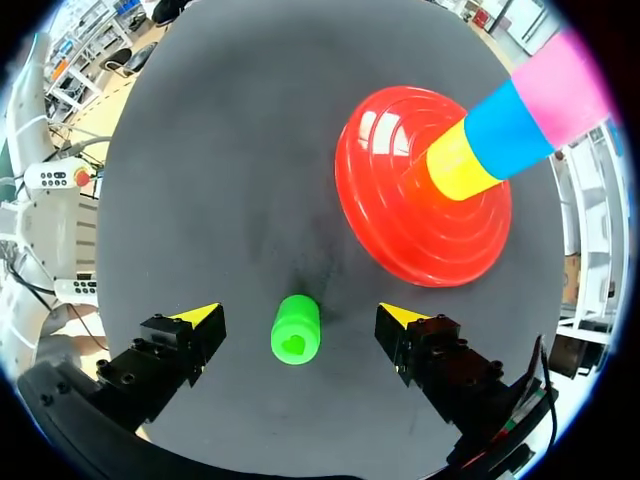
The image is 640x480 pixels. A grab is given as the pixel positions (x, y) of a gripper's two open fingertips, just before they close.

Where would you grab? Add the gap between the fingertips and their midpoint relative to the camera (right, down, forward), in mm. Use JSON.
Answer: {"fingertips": [[260, 312], [336, 329]], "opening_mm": 45, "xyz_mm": [-6, 51, 114]}

